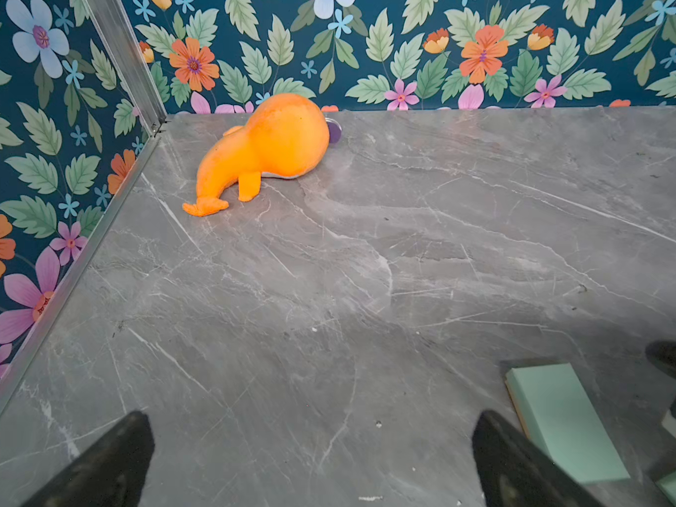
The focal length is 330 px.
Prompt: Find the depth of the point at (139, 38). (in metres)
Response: Somewhere near 0.535 m.

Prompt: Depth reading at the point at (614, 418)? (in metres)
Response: The depth is 0.309 m.

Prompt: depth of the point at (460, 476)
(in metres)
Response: Close to 0.285 m.

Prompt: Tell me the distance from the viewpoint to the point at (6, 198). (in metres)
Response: I'd estimate 0.375 m.

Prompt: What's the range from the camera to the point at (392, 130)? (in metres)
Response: 0.548 m or so.

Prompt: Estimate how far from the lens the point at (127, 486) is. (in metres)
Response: Depth: 0.076 m.

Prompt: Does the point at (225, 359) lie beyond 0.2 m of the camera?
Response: Yep.

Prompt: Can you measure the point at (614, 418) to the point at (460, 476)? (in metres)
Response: It comes to 0.145 m.

